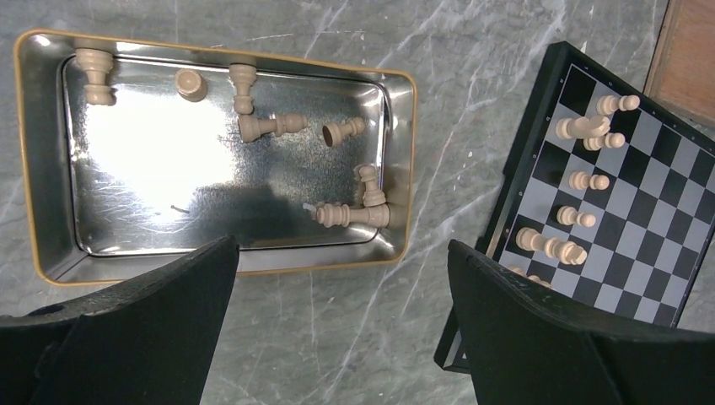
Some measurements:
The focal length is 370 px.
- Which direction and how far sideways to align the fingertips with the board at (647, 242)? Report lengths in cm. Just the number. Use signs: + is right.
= 29.1
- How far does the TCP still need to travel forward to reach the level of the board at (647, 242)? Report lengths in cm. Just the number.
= 11.7
